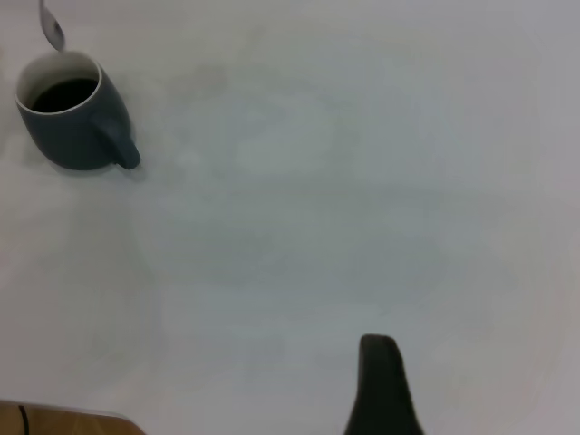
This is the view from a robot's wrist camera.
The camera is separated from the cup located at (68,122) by 52.4 centimeters.
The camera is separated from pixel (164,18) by 69.7 centimeters.
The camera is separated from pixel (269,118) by 62.2 centimeters.
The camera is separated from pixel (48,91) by 57.3 centimeters.
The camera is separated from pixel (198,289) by 51.9 centimeters.
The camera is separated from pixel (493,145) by 61.1 centimeters.
